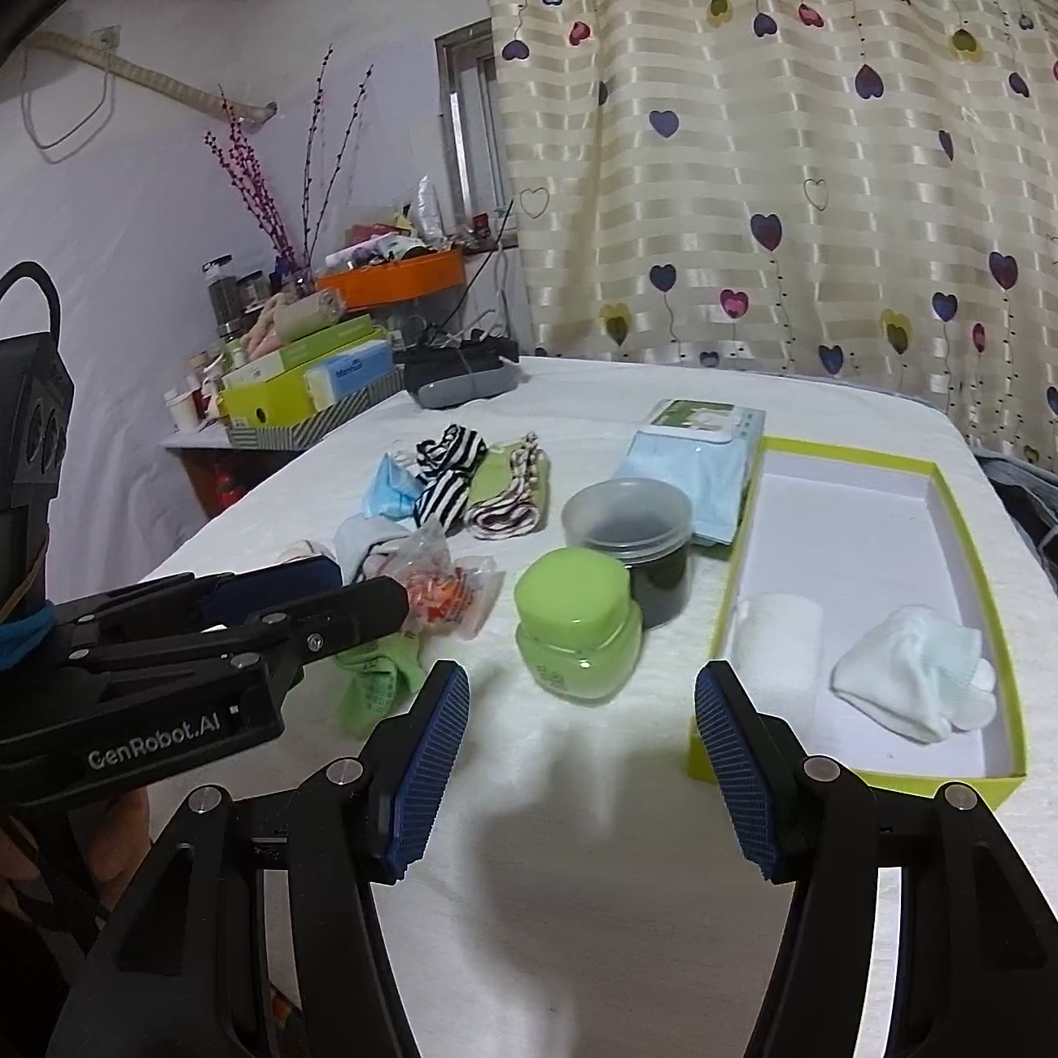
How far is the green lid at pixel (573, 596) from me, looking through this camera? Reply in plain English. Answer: The distance from the camera to the green lid at pixel (573, 596) is 21.3 cm.
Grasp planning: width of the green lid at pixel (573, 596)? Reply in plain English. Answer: The breadth of the green lid at pixel (573, 596) is about 5.0 cm.
